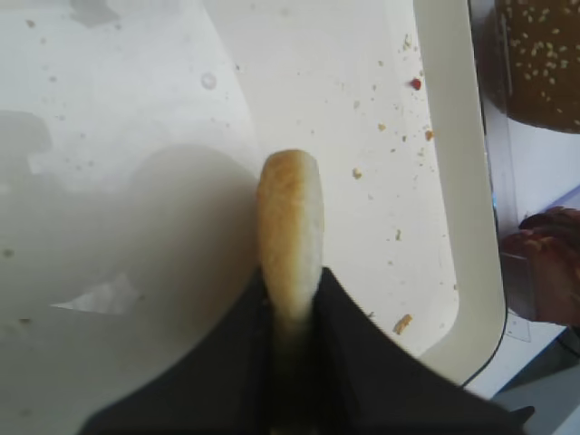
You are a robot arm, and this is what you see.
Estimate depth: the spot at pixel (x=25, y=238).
roughly 14 cm
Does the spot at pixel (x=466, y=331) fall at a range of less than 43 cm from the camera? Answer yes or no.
yes
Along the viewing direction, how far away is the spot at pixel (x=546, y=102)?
roughly 21 cm
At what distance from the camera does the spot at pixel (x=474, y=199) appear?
roughly 24 cm
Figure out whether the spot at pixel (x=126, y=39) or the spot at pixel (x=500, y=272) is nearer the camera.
the spot at pixel (x=126, y=39)
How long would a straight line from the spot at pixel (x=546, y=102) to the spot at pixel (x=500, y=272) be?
roughly 9 cm
